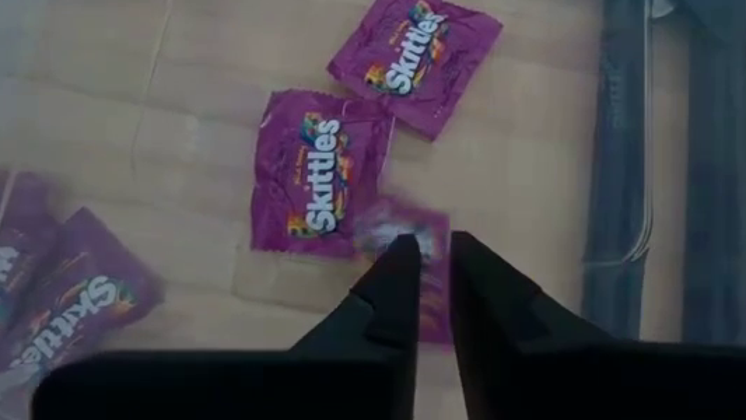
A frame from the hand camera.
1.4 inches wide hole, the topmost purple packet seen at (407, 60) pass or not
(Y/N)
N
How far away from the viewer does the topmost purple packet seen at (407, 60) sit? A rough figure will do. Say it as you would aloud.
ten inches
